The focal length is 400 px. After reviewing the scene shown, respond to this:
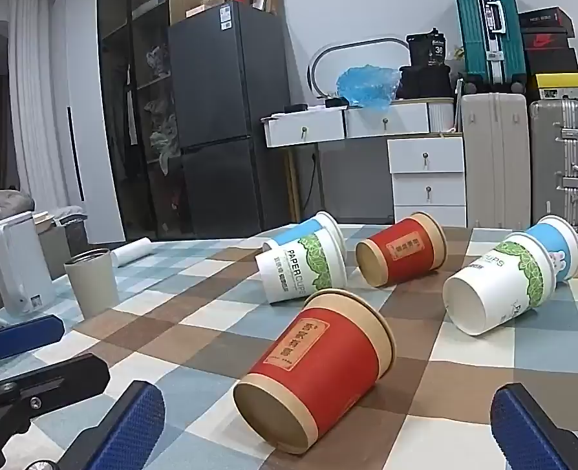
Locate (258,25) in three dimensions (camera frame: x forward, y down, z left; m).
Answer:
(2.101, -1.235, 0.203)

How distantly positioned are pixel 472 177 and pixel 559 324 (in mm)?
1490

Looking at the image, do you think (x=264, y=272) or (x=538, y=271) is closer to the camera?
(x=538, y=271)

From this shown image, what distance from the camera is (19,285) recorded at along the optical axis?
755 millimetres

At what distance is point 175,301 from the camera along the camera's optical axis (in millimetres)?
477

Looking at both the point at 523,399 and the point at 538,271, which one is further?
the point at 538,271

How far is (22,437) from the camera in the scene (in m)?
0.23

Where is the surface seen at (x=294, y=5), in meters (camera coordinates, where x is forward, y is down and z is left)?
(2.271, -1.496, -0.001)

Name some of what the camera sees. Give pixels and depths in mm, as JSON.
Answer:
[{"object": "white kettle", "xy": [18, 264], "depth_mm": 756}, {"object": "green-print white cup", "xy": [302, 264], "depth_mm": 406}, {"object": "red cup", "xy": [319, 368], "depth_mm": 204}, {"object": "blue cup", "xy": [557, 242], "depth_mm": 331}, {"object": "beige tumbler", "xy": [92, 280], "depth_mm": 598}]

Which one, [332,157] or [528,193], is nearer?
[528,193]

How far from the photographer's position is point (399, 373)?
26.6 centimetres

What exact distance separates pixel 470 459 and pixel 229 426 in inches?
5.99

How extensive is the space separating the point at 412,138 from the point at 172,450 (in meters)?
1.74

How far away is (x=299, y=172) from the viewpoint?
2460mm

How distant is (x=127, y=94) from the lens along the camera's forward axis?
254.7cm

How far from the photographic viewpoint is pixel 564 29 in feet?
4.41

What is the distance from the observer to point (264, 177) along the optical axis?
2181mm

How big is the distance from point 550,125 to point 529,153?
161 mm
